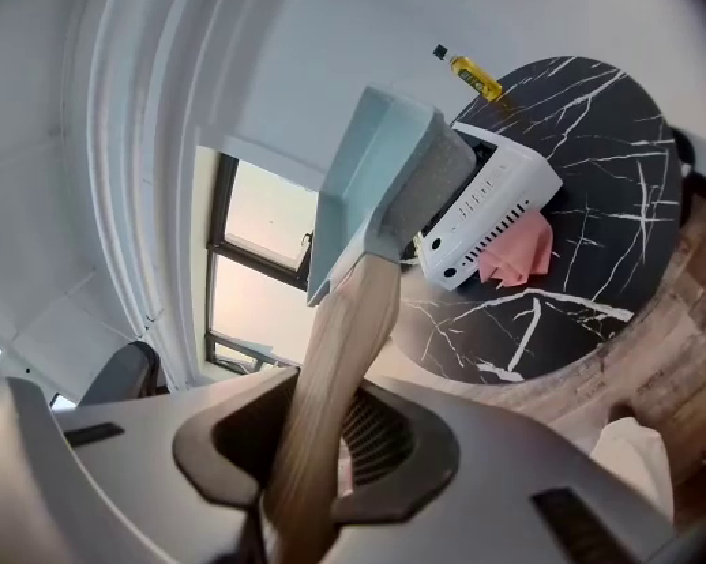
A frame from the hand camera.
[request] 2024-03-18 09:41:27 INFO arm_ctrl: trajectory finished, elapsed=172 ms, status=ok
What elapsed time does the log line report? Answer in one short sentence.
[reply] The log line reports an elapsed time of 172 ms.
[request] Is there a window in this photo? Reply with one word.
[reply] Yes
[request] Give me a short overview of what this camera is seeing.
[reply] A gripper is holding a tool with a wooden handle and a pale blue head. Beyond it is a round black table with white marble-like veins, holding a white slotted object, a pink cloth and a yellow bottle. A dark-framed window and pale walls are also visible, with a wood-look floor at the right.
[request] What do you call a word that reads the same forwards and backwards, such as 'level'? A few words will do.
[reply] A palindrome
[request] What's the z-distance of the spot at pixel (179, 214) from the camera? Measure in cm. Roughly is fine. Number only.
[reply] 111
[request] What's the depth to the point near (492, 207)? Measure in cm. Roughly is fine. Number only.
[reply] 27
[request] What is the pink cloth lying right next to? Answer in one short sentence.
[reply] It is lying next to a white plastic object with slots in its side.
